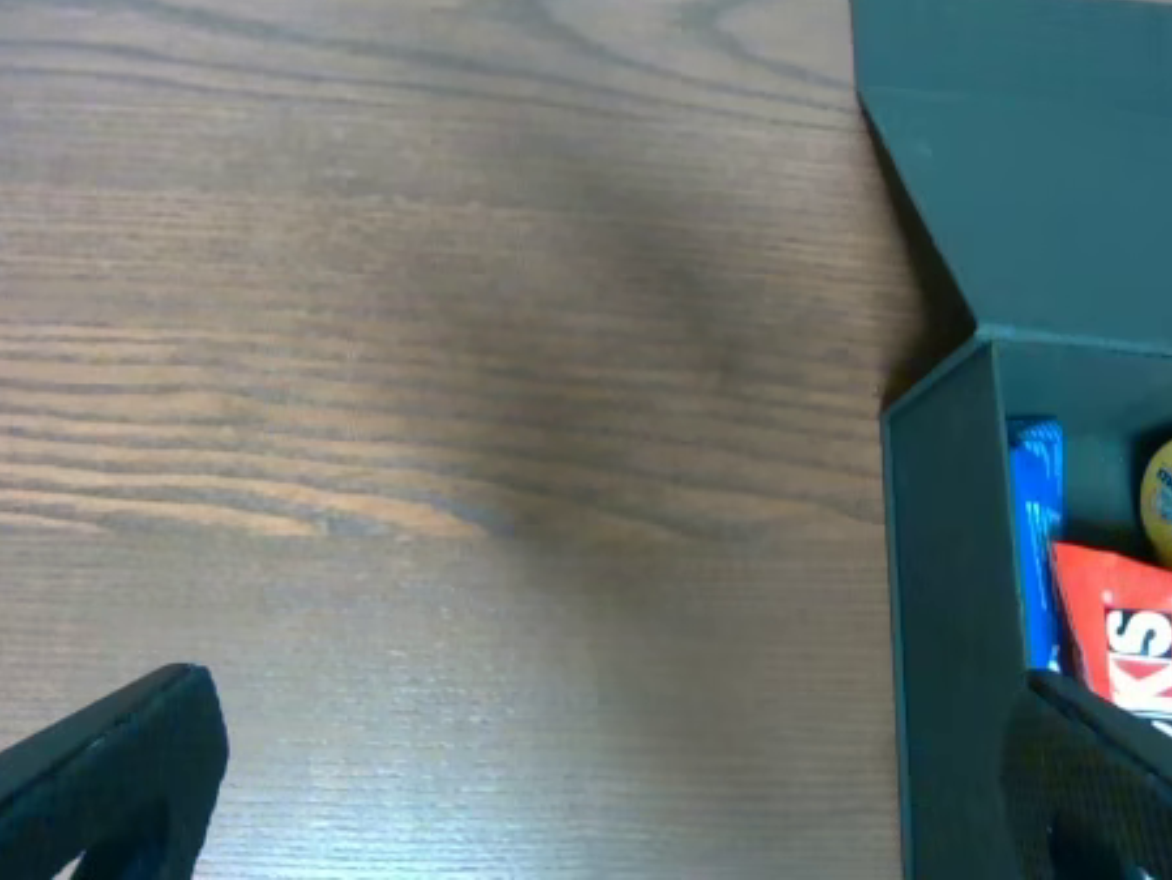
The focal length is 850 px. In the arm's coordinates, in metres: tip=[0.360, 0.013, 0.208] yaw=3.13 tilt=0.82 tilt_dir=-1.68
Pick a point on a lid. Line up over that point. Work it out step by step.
Lid: at (1128, 228)
Spot straight below the gripper: (533, 723)
Offset right in the picture ≈ 0.226 m
Offset up in the picture ≈ 0.185 m
Picture right, in the arm's axes = (cos(yaw), sin(yaw)) = (cos(3.13), sin(3.13)) = (-1.000, 0.012)
Picture up, in the arm's axes = (-sin(yaw), cos(yaw)) = (-0.012, -1.000)
Move = offset right × picture right + offset up × picture up = 0.226 × (-1.000, 0.012) + 0.185 × (-0.012, -1.000) = (-0.228, -0.182) m
Goal = tip + move = (0.360, 0.013) + (-0.228, -0.182) = (0.132, -0.169) m
Length of the move = √((-0.228)² + (-0.182)²) = 0.292 m
Lined up before the move (within 0.02 m)? 0.292 ≥ 0.02, so no
